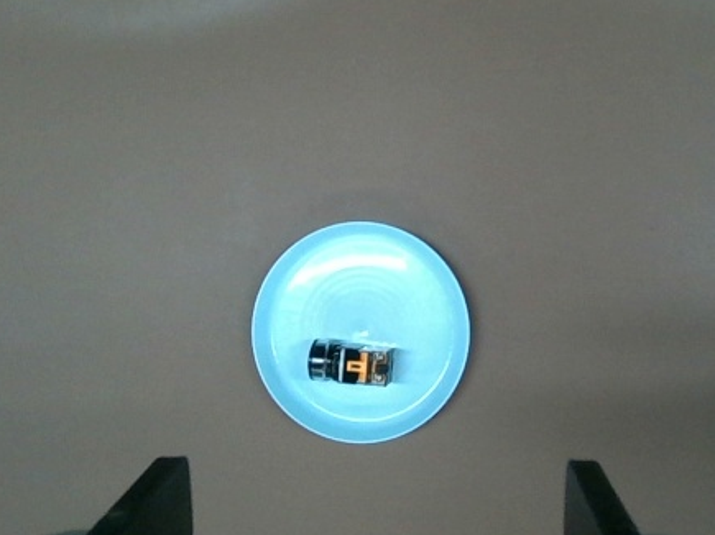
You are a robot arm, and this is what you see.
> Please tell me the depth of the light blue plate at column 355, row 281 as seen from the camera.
The camera is 55.3 cm from the light blue plate at column 355, row 281.
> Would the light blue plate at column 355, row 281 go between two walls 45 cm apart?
Yes
